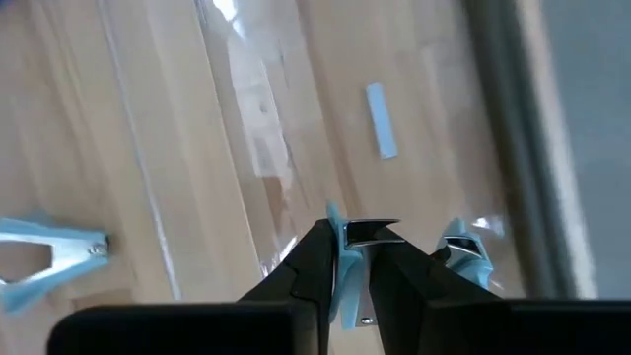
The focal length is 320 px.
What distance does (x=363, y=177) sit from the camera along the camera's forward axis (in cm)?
19.0

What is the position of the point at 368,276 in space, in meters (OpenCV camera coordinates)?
(0.014, 0.029, 0.093)

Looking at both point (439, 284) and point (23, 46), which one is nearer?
point (439, 284)

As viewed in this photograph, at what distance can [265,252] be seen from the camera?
19.2cm

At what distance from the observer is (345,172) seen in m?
0.19

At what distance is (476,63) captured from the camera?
0.19 meters

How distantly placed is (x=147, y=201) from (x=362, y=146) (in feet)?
0.44

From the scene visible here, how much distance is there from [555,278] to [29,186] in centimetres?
32.3

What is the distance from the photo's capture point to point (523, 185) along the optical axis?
190 mm

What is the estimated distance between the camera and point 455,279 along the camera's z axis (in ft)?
0.21

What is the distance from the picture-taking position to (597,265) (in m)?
0.19

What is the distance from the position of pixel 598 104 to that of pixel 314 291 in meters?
0.22

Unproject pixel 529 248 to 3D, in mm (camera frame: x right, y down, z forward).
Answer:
(128, 43, 193)

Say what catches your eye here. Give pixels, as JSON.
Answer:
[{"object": "pale blue remover", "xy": [49, 248]}]

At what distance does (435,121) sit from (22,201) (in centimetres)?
25.1

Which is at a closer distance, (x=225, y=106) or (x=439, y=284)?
(x=439, y=284)

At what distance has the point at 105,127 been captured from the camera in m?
0.19
